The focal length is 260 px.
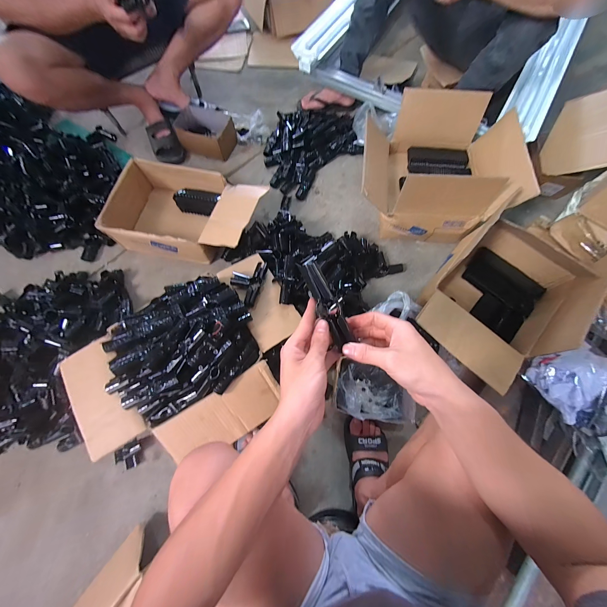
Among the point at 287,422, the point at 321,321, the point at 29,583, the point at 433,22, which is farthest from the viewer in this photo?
the point at 433,22

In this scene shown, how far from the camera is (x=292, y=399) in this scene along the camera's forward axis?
29.1 centimetres

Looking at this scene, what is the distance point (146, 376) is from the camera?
1.953 ft

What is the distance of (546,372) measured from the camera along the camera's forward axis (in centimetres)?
67.9

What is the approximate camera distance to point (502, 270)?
84.1 cm

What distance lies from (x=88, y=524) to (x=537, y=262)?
1.436 metres

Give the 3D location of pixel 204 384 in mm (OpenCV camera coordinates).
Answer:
(-232, 191, 605)

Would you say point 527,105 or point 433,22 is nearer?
point 527,105

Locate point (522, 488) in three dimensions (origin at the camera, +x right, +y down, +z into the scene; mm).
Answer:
(231, 196, 273)

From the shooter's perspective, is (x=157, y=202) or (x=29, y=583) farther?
(x=157, y=202)

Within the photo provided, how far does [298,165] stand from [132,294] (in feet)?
2.436

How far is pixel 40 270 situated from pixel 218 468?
100.6 centimetres

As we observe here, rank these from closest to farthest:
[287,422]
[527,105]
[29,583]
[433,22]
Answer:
1. [287,422]
2. [29,583]
3. [527,105]
4. [433,22]

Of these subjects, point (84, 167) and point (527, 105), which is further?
point (84, 167)

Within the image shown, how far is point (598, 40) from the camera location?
1176mm

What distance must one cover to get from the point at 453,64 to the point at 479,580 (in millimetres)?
1440

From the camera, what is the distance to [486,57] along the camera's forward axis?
2.453ft

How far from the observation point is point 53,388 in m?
0.679

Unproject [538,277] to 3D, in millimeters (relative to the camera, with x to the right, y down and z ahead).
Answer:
(739, -82, 811)

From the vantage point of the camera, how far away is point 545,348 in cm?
59.9

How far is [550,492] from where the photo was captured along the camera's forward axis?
272 mm

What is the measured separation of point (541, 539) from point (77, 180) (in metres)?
1.382

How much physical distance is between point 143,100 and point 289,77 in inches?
24.18
